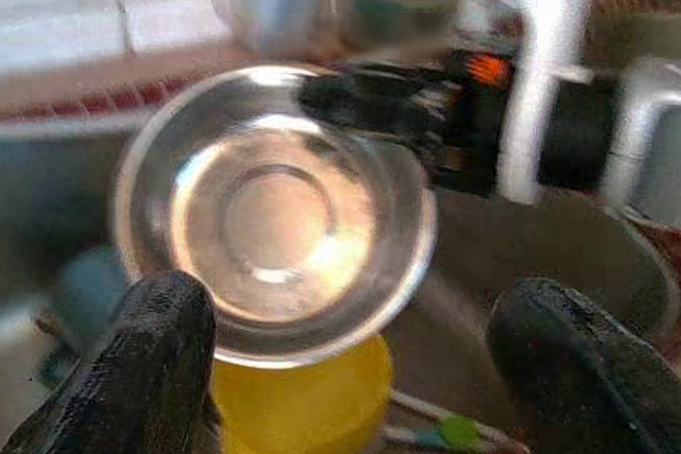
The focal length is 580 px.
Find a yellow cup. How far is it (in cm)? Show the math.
Location: (296, 405)
Edge pixels: (220, 430), (386, 404)
Size in pixels = √((386 − 220)² + (430 − 404)²) = 168 px
Actual size ≈ 9.1 cm
Distance = focal length × actual size / size in pixels = 580 × 9.1 / 168 = 31.4 cm
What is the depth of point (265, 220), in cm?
28.4
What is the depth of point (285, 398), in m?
0.317
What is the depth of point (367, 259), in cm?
26.7
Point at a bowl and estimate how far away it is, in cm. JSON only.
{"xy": [275, 216], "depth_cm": 28.4}
